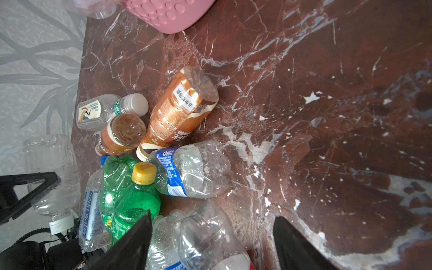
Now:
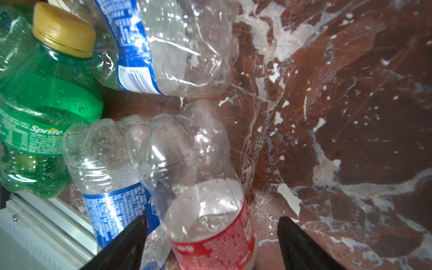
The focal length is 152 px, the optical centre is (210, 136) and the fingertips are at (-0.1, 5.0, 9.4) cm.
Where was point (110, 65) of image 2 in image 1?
[163, 181]
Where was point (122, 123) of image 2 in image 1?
[170, 218]
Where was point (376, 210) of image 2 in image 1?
out of view
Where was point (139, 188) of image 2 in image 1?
[181, 265]
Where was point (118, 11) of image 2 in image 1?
[166, 164]
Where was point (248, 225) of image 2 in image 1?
out of view
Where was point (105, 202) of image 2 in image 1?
out of view
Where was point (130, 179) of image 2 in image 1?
[175, 258]
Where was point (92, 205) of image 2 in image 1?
out of view
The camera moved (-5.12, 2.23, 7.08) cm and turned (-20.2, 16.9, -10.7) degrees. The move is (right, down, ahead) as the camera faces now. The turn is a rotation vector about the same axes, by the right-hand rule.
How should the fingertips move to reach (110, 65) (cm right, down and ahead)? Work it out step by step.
In image 1: (163, 181)
Lens distortion: small, but non-square pixels can throw off triangulation
Estimated depth ~ 12.0 cm
Right of the camera ~ -7.9 cm
Down from the camera ~ -5.2 cm
Offset = (right, down, depth) - fingertips = (-7.9, -5.2, 12.0) - (-0.1, 5.0, 9.4) = (-7.8, -10.2, 2.6) cm
Between the fingers? no
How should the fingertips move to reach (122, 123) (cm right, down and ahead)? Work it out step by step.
In image 1: (170, 218)
Lens distortion: small, but non-square pixels can throw off triangulation
Estimated depth ~ 11.6 cm
Right of the camera = (x - centre x) * depth / focal length = (122 - 210) * 11.6 / 152 = -6.7 cm
Down from the camera = (y - centre y) * depth / focal length = (123 - 136) * 11.6 / 152 = -1.0 cm
Offset = (right, down, depth) - fingertips = (-6.7, -1.0, 11.6) - (-0.1, 5.0, 9.4) = (-6.6, -6.0, 2.2) cm
Between the fingers? no
